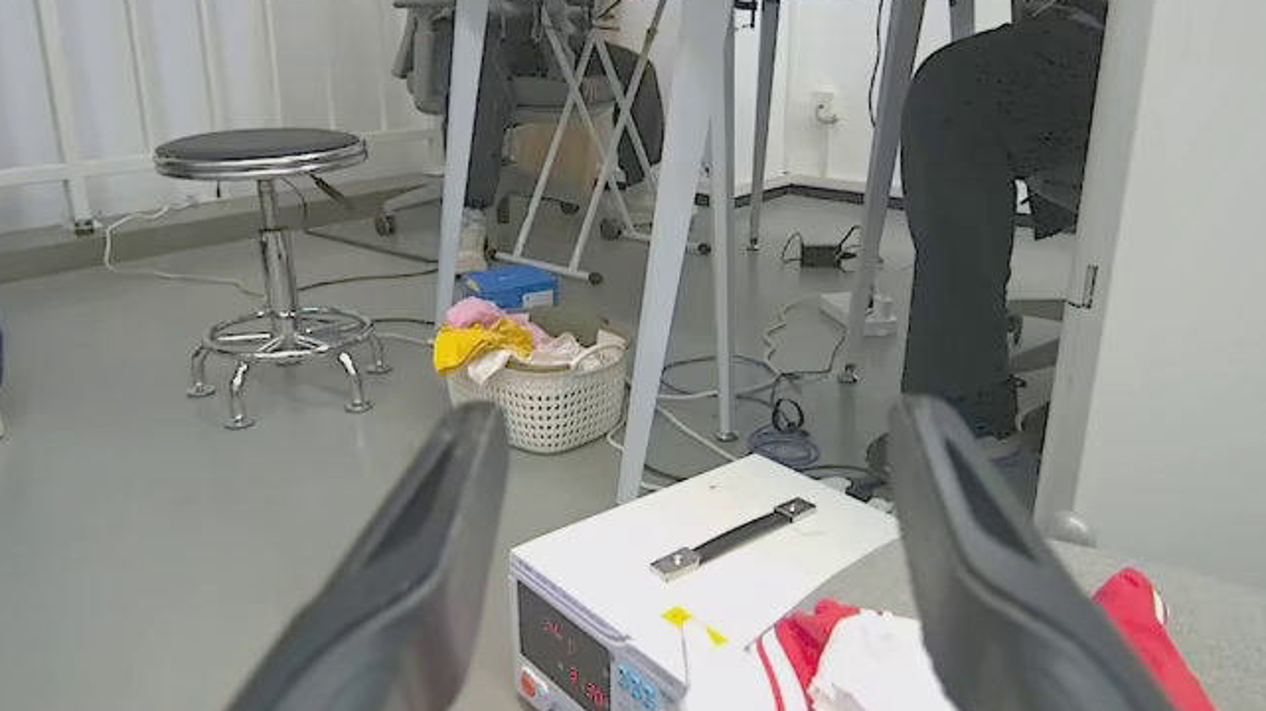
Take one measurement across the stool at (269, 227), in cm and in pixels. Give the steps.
Physical size ≈ 41.5 cm
Endpoints: (256, 129), (288, 365)
Apparent size = √((288 − 256)² + (365 − 129)²) = 238 px
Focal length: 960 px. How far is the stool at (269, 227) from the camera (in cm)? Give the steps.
Depth = focal length × physical size / apparent size = 960 × 41.5 / 238 = 167.4 cm
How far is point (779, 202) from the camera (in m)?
3.22
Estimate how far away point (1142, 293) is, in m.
0.71
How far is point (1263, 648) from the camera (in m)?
0.44
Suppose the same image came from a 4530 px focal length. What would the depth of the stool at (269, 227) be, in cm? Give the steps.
Depth = focal length × physical size / apparent size = 4530 × 41.5 / 238 = 789.9 cm
